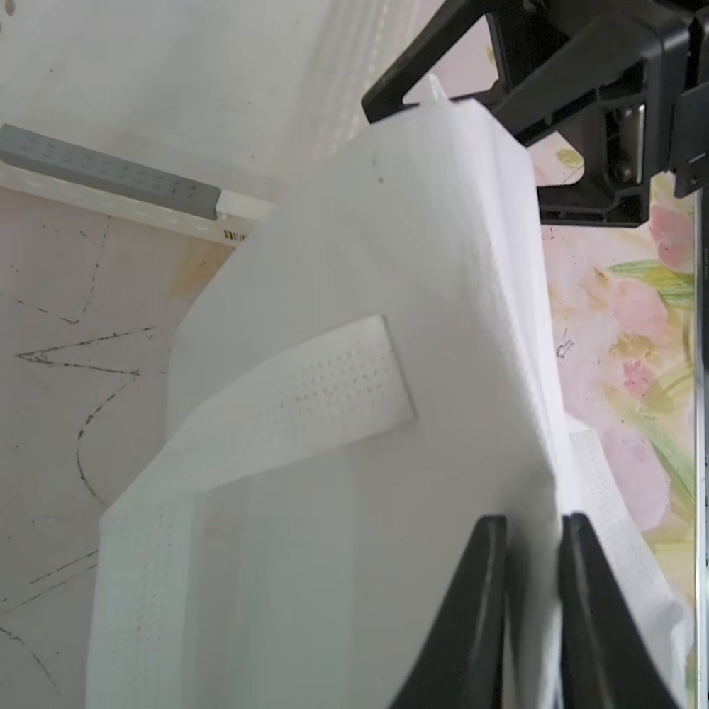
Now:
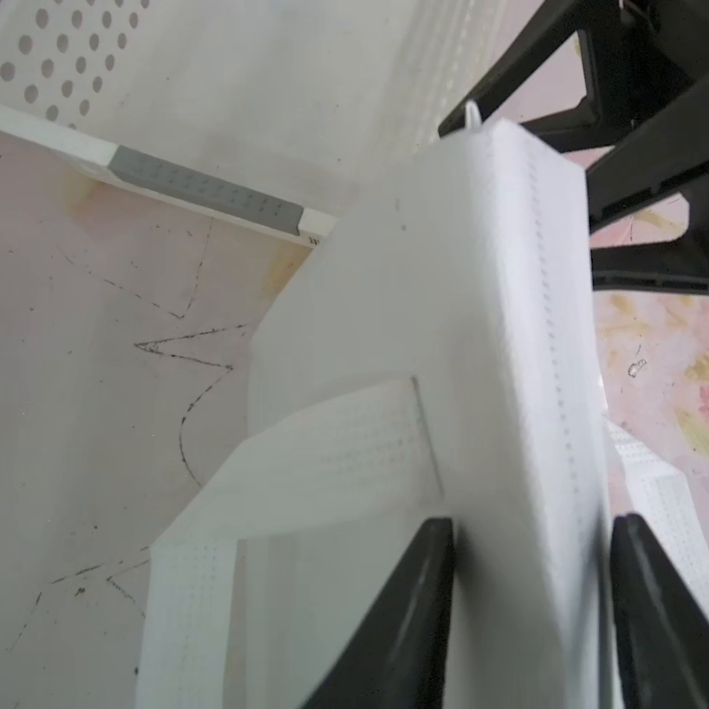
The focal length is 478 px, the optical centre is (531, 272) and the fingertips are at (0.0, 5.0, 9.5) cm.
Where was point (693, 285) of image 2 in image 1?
[590, 216]
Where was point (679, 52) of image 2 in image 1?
[566, 22]
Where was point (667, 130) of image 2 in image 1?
[555, 71]
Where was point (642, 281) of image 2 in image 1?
[548, 212]
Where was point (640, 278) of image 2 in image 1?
[546, 211]
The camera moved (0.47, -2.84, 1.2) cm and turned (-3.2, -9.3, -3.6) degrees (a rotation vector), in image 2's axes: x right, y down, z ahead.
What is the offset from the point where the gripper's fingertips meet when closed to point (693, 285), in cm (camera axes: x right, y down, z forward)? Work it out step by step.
Same point in image 1: (590, 216)
Lens distortion: small
Without the rotation = (590, 216) rotated by (3.2, 9.3, 3.6) degrees = (676, 193)
Disparity in y = 193 − 285 = -92 px
Pixels from centre = 193 − 272 = -79 px
Depth = (focal length × move down − pixels from centre × move ahead) ÷ disparity = (478 × (-2.84) − (-79) × 1.2) ÷ (-92) = (-1357.52 − (-94.8)) ÷ (-92) = -1262.72 ÷ (-92) = 13.7 cm
Right of the camera = (x − centre x) × depth ÷ focal length = (693 − 531) × 13.7 ÷ 478 = 4.6 cm
Down from the camera = (y − centre y) × depth ÷ focal length = (285 − 272) × 13.7 ÷ 478 = 0.4 cm
Offset = (right, down, depth) − fingertips = (4.6, 0.4, 13.7) − (0.0, 5.0, 9.5) = (4.6, -4.6, 4.2) cm
Would closing now pinch that exact spot? no
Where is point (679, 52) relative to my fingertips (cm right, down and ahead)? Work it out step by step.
Same point in image 1: (566, 22)
Lens distortion: small
Without the rotation = (566, 22) rotated by (3.2, 9.3, 3.6) degrees = (666, -16)
Disparity in y = -16 − 52 = -68 px
Pixels from centre = -16 − 272 = -288 px
Depth = (focal length × move down − pixels from centre × move ahead) ÷ disparity = (478 × (-2.84) − (-288) × 1.2) ÷ (-68) = (-1357.52 − (-345.6)) ÷ (-68) = -1011.92 ÷ (-68) = 14.9 cm
Right of the camera ≈ 4.6 cm
Down from the camera ≈ -6.4 cm
Offset = (right, down, depth) − fingertips = (4.6, -6.4, 14.9) − (0.0, 5.0, 9.5) = (4.6, -11.4, 5.4) cm
Would closing now pinch that exact spot? no
